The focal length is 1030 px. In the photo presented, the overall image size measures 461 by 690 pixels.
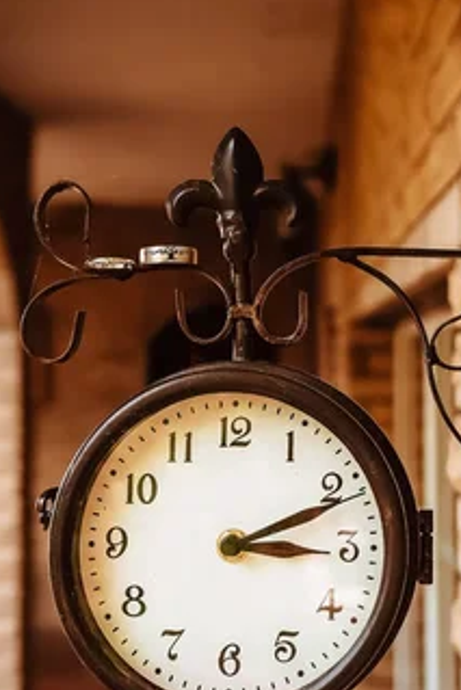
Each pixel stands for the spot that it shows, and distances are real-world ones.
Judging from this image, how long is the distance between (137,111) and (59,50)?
0.69m

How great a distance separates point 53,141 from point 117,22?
1.83 meters

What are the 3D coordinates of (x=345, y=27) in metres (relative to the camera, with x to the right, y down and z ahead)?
(0.42, -1.16, 3.79)

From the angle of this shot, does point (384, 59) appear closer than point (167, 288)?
No

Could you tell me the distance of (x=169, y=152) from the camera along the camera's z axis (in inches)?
186

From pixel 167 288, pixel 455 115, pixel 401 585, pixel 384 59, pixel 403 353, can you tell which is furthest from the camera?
pixel 403 353

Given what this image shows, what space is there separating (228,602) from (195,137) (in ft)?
13.6

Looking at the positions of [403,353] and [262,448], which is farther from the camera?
[403,353]

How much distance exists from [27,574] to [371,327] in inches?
102

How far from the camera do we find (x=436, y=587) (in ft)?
8.03

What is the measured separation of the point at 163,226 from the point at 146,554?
1.17ft

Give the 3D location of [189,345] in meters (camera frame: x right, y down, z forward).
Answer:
(-0.04, 0.00, 1.14)

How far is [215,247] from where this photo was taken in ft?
3.46

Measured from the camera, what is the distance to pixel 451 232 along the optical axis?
1.55m

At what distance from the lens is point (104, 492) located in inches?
35.9

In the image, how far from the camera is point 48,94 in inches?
189

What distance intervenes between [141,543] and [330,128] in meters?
4.33

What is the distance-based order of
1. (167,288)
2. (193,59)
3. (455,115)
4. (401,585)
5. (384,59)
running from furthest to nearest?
(193,59) > (384,59) > (455,115) > (167,288) > (401,585)

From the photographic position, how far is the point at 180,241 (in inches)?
43.0

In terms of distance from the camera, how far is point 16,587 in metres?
5.31

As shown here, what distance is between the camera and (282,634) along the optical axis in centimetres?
90

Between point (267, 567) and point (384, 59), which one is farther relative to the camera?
point (384, 59)

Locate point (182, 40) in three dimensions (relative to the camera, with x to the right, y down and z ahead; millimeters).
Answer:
(-180, -1162, 3969)
